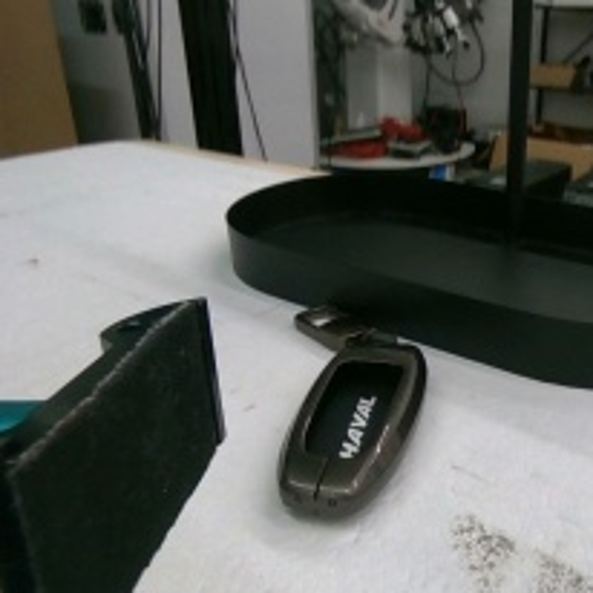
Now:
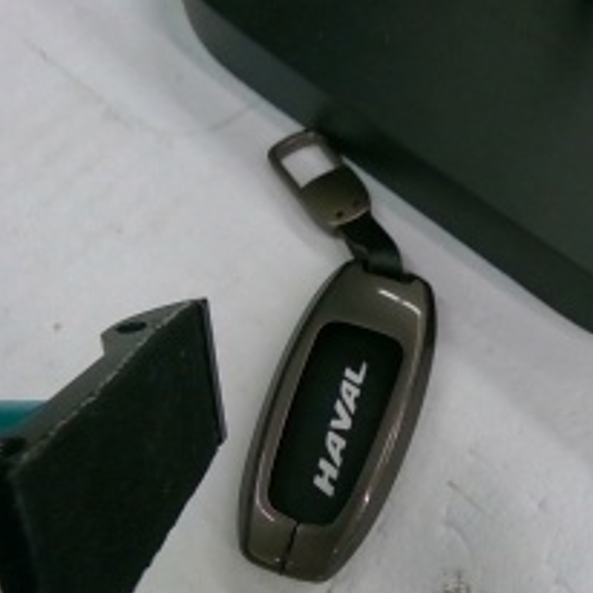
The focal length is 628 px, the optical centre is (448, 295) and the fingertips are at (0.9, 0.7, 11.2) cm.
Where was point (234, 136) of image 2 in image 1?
[270, 319]
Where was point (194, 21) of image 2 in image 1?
[239, 268]
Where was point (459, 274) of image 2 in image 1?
[441, 364]
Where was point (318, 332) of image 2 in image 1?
[335, 369]
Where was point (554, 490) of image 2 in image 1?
[543, 464]
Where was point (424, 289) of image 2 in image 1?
[416, 352]
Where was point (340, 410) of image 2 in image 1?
[357, 417]
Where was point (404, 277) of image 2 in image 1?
[400, 346]
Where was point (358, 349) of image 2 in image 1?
[368, 388]
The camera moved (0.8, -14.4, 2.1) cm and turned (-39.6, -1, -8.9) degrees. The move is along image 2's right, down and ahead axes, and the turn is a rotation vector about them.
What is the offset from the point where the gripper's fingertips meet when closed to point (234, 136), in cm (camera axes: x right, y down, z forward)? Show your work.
Same point in image 1: (270, 319)
Lens distortion: small
With the camera's turn undone = (270, 319) rotated by (39.6, 1, 8.9) degrees = (274, -222)
Shift in y = -222 - 136 = -358 px
Pixels from centre = -222 - 295 = -517 px
Depth = (focal length · move down - pixels from centre · move ahead) / shift = (628 · (-14.4) - (-517) · 2.1) / (-358) = (-9043.2 - (-1085.7)) / (-358) = -7957.5 / (-358) = 22.2 cm
Right of the camera = (x - centre x) · depth / focal length = (234 - 448) · 22.2 / 628 = -7.6 cm
Down from the camera = (y - centre y) · depth / focal length = (136 - 295) · 22.2 / 628 = -5.6 cm
From the fingertips = (right, down, depth) - fingertips = (-7.6, -5.6, 22.2) - (0.9, 0.7, 11.2) = (-8.5, -6.3, 11.0) cm
Is that point where the fingertips would close? no
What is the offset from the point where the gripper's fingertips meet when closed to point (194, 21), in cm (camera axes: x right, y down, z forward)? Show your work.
Same point in image 1: (239, 268)
Lens distortion: small
With the camera's turn undone = (239, 268) rotated by (39.6, 1, 8.9) degrees = (229, -319)
Shift in y = -319 - 21 = -340 px
Pixels from centre = -319 - 295 = -614 px
Depth = (focal length · move down - pixels from centre · move ahead) / shift = (628 · (-14.4) - (-614) · 2.1) / (-340) = (-9043.2 - (-1289.4)) / (-340) = -7753.8 / (-340) = 22.8 cm
Right of the camera = (x - centre x) · depth / focal length = (194 - 448) · 22.8 / 628 = -9.2 cm
Down from the camera = (y - centre y) · depth / focal length = (21 - 295) · 22.8 / 628 = -9.9 cm
From the fingertips = (right, down, depth) - fingertips = (-9.2, -9.9, 22.8) - (0.9, 0.7, 11.2) = (-10.1, -10.6, 11.6) cm
Is that point where the fingertips would close? no
